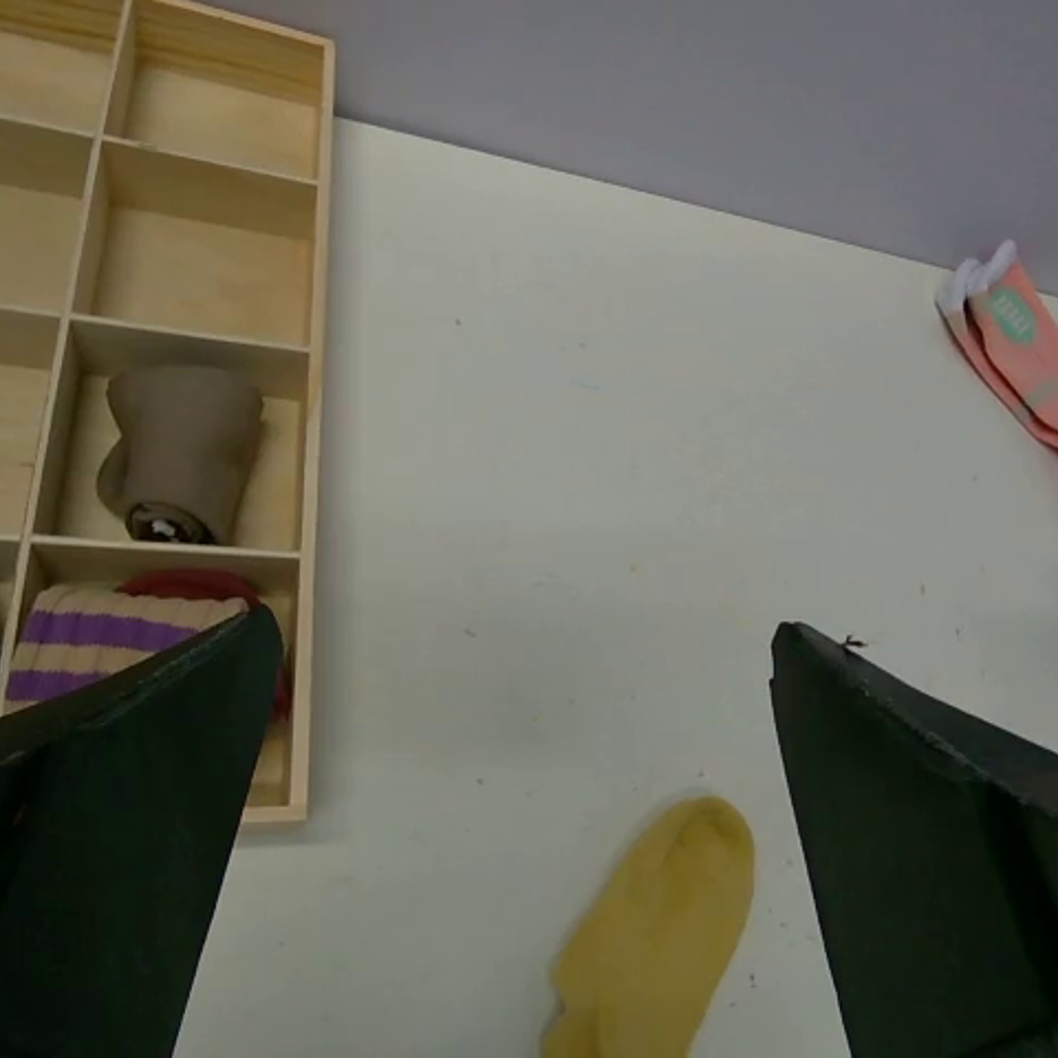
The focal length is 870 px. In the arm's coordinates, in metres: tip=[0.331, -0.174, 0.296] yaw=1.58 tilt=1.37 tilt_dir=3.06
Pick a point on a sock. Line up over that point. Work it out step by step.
Sock: at (640, 968)
Spot straight below the gripper: (305, 836)
Error right in the picture: about 0.158 m
Error up in the picture: about -0.051 m
Picture right, in the arm's axes = (cos(yaw), sin(yaw)) = (cos(1.58), sin(1.58)) = (-0.009, 1.000)
Picture up, in the arm's axes = (-sin(yaw), cos(yaw)) = (-1.000, -0.009)
Move = error right * picture right + error up * picture up = 0.158 * (-0.009, 1.000) + (-0.051) * (-1.000, -0.009) = (0.050, 0.158) m
Goal = tip + move = (0.331, -0.174) + (0.050, 0.158) = (0.381, -0.016) m
Length of the move = sqrt(0.050^2 + 0.158^2) = 0.166 m
Lined up before moving (within 0.02 m)? 0.166 >= 0.02, so no
